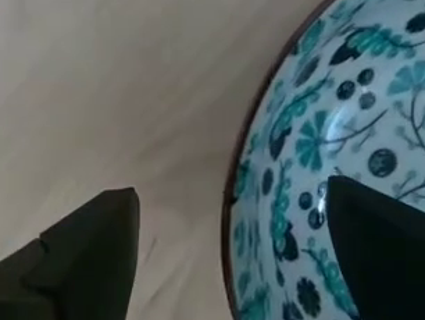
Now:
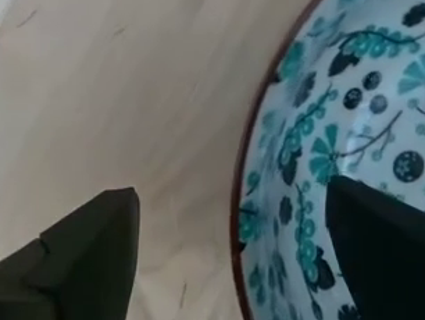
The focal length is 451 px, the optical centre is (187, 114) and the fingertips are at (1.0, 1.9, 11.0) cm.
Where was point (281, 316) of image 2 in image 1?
[253, 271]
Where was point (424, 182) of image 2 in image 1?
[393, 180]
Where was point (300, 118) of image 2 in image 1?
[296, 99]
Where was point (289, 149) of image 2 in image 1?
[281, 126]
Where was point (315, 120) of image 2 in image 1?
[308, 103]
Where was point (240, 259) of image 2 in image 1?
[230, 212]
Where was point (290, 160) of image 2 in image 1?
[280, 137]
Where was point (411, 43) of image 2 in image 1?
[409, 49]
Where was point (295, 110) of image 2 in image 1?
[294, 89]
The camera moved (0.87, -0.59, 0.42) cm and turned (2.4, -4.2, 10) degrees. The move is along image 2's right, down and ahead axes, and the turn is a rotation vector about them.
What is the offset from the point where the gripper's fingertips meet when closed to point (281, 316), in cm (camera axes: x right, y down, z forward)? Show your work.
Same point in image 1: (253, 271)
Lens distortion: small
Without the rotation = (253, 271) rotated by (-2.4, 4.2, -10) degrees = (317, 278)
Parallax in y = 278 − 316 = -38 px
Pixels from centre = 278 − 114 = 164 px
Depth = (focal length × move down − pixels from centre × move ahead) / parallax = (451 × (-0.59) − 164 × 0.42) / (-38) = (-266.09 − 68.88) / (-38) = -334.97 / (-38) = 8.8 cm
Right of the camera = (x − centre x) × depth / focal length = (281 − 187) × 8.8 / 451 = 1.8 cm
Down from the camera = (y − centre y) × depth / focal length = (316 − 114) × 8.8 / 451 = 3.9 cm
From the fingertips = (right, down, depth) − fingertips = (1.8, 3.9, 8.8) − (1.0, 1.9, 11.0) = (0.8, 2.0, -2.2) cm
Between the fingers? maybe
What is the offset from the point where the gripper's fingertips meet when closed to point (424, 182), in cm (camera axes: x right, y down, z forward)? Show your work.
Same point in image 1: (393, 180)
Lens distortion: small
Without the rotation = (393, 180) rotated by (-2.4, 4.2, -10) degrees = (446, 161)
Parallax in x = 446 − 424 = 22 px
Pixels from centre = 446 − 187 = 259 px
Depth = (focal length × move right − pixels from centre × move ahead) / parallax = (451 × 0.87 − 259 × 0.42) / 22 = (392.37 − 108.78) / 22 = 283.59 / 22 = 12.9 cm
Right of the camera = (x − centre x) × depth / focal length = (424 − 187) × 12.9 / 451 = 6.8 cm
Down from the camera = (y − centre y) × depth / focal length = (182 − 114) × 12.9 / 451 = 1.9 cm
From the fingertips = (right, down, depth) − fingertips = (6.8, 1.9, 12.9) − (1.0, 1.9, 11.0) = (5.8, 0.0, 1.9) cm
Between the fingers? no
